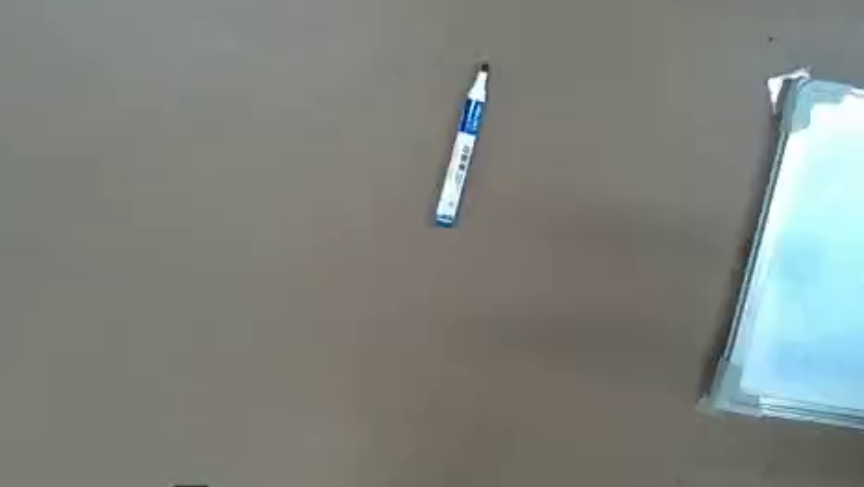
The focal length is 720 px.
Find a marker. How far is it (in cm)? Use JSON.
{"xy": [459, 147], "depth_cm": 59.0}
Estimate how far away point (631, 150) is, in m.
0.608
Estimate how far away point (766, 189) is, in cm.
61.8
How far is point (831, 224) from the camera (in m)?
0.617
